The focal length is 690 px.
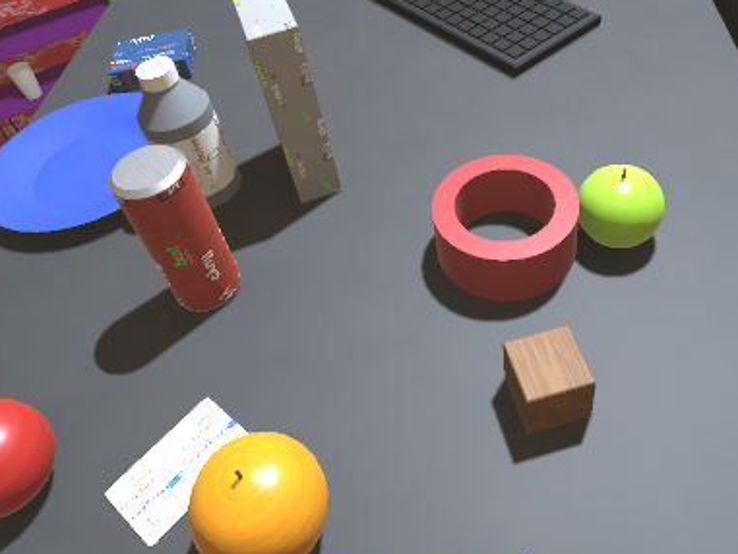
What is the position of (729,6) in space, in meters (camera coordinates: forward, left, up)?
(0.708, -0.397, 0.297)

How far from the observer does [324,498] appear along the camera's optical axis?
40.5cm

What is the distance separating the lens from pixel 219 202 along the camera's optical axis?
0.630 m

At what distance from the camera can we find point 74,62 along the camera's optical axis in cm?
83.6

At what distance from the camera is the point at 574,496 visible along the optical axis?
0.419 metres

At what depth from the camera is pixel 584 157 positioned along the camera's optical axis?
1.947 ft

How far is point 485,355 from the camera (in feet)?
1.603

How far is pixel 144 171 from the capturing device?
465 millimetres

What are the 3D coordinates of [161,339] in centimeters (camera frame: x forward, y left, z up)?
(54.7, 15.9, -4.7)

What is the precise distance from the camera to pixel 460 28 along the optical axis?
0.725m

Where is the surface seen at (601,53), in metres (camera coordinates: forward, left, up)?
(0.684, -0.242, 0.233)

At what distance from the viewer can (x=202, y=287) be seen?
531mm
